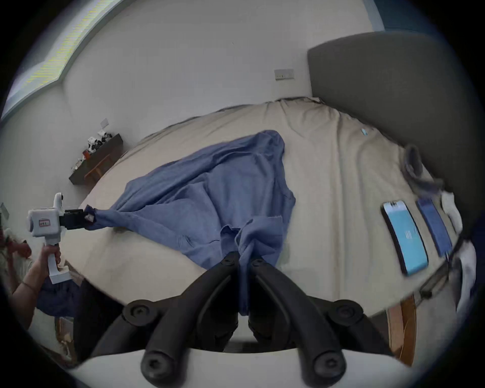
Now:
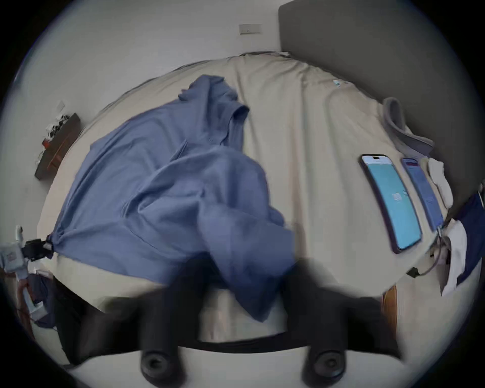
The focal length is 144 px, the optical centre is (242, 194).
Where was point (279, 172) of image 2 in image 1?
[324, 225]
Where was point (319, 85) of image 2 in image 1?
[351, 139]
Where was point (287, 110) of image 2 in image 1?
[327, 170]
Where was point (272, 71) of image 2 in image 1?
[309, 123]
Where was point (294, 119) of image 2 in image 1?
[333, 179]
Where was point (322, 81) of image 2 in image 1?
[352, 133]
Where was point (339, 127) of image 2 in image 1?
[367, 184]
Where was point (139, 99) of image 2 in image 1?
[188, 138]
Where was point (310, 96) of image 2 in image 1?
[344, 154]
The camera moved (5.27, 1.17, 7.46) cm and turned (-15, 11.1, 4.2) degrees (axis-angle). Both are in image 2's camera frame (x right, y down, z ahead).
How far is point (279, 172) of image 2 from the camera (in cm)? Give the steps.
Same point in image 1: (324, 225)
Lens distortion: too large to triangulate
Depth ≈ 18.0 cm
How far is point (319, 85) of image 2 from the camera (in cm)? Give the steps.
Same point in image 1: (351, 139)
Lens distortion: too large to triangulate
Depth ≈ 33.1 cm
